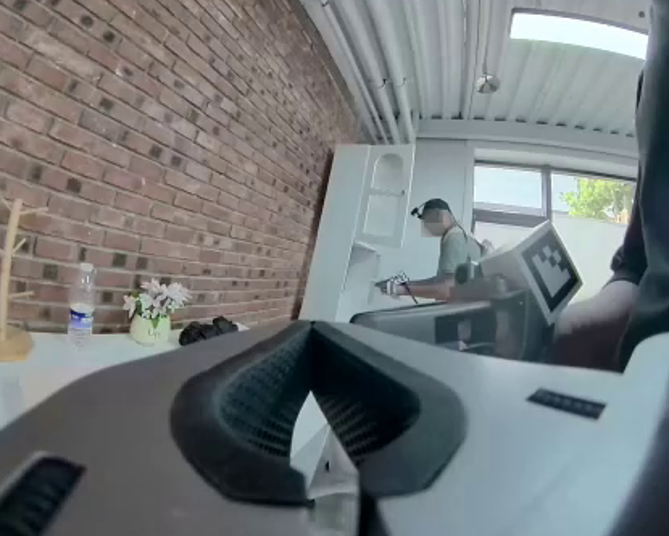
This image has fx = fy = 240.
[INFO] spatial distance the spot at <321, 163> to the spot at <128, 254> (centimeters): 132
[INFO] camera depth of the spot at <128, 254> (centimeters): 60
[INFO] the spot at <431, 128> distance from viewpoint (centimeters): 249
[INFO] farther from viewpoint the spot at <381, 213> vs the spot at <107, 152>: spot at <381, 213>
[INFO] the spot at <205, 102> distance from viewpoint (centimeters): 67
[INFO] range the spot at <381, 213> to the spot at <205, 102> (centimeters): 114
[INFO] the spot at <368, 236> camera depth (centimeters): 148
